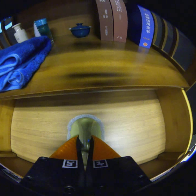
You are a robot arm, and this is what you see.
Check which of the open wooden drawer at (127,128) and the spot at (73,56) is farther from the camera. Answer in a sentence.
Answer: Between the open wooden drawer at (127,128) and the spot at (73,56), the greater distance from the camera belongs to the open wooden drawer at (127,128).
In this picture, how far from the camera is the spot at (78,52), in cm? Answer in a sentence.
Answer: The spot at (78,52) appears at a camera distance of 16.1 cm.
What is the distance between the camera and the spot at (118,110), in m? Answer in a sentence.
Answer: The camera is separated from the spot at (118,110) by 0.226 m.
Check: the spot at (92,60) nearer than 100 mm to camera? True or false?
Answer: False
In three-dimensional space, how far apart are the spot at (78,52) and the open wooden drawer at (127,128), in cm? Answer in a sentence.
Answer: The 3D distance between the spot at (78,52) and the open wooden drawer at (127,128) comes to 22.9 cm.
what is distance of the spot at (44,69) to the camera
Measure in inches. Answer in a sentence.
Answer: Relative to the camera, the spot at (44,69) sits at a depth of 5.2 in.
